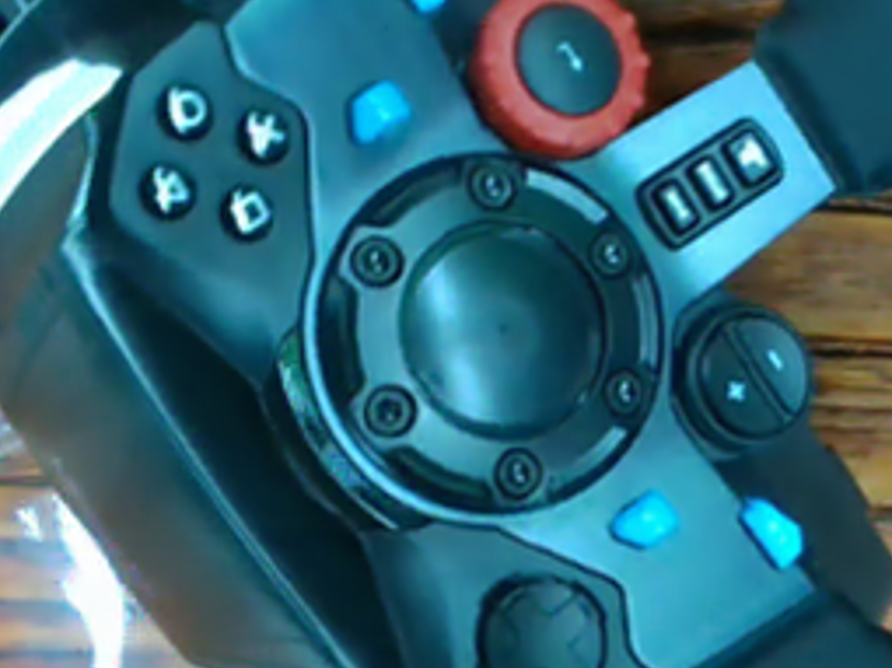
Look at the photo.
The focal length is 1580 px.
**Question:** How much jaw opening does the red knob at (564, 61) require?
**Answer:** approx. 3.4 cm

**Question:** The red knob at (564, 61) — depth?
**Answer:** approx. 30.9 cm

